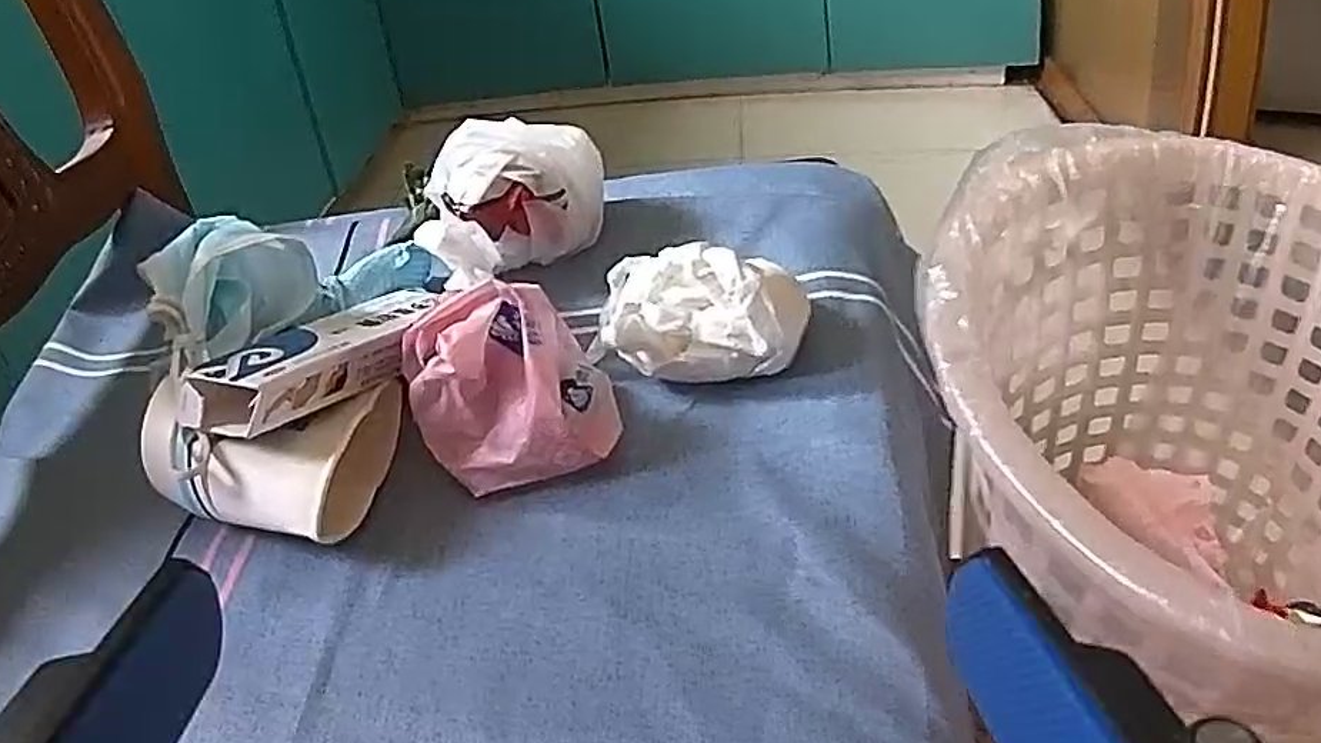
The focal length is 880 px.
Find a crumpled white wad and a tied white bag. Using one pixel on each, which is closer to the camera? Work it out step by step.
Crumpled white wad: at (704, 316), depth ≈ 31.4 cm
Tied white bag: at (519, 173), depth ≈ 38.3 cm
Depths: 31.4 < 38.3
Closer to the camera: crumpled white wad
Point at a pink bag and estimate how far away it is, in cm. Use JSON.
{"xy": [511, 395], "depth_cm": 28.9}
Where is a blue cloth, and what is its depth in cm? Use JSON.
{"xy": [576, 673], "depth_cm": 23.7}
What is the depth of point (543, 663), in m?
0.24
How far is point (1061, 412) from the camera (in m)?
0.37
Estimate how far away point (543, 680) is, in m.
0.24
